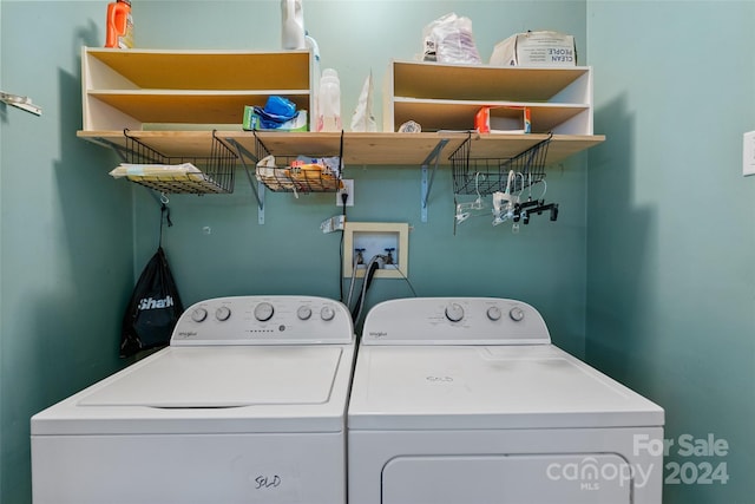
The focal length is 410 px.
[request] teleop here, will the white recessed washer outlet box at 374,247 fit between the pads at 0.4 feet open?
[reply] no
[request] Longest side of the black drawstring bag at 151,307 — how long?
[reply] roughly 1.5 feet
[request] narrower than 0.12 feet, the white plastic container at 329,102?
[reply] no
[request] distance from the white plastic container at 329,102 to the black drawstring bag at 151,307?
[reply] roughly 2.8 feet
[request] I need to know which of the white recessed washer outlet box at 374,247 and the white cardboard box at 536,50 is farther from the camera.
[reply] the white recessed washer outlet box
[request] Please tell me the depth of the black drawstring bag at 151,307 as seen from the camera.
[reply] roughly 4.2 feet
